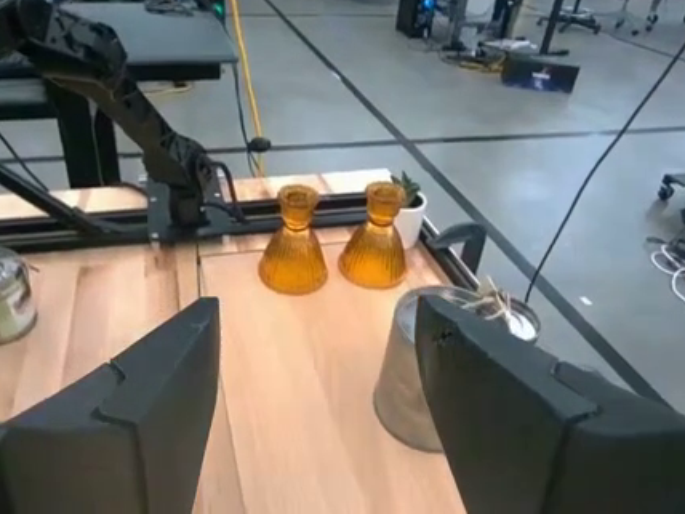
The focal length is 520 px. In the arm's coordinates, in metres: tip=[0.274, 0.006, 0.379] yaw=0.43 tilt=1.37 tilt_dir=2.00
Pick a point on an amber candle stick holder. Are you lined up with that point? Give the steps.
Amber candle stick holder: at (293, 268)
Spot straight below the gripper: below the picture
Gap right in the picture ≈ 0.014 m
Gap up in the picture ≈ 0.318 m
Picture right, in the arm's axes = (cos(yaw), sin(yaw)) = (cos(0.43), sin(0.43)) = (0.909, 0.417)
Picture up, in the arm's axes = (-sin(yaw), cos(yaw)) = (-0.417, 0.909)
Move = gap right × picture right + gap up × picture up = 0.014 × (0.909, 0.417) + 0.318 × (-0.417, 0.909) = (-0.120, 0.295) m
New position = tip + move = (0.274, 0.006) + (-0.120, 0.295) = (0.154, 0.301) m
Distance to move = √((-0.120)² + 0.295²) = 0.318 m
Lined up (within 0.02 m)? 0.318 ≥ 0.02, so no
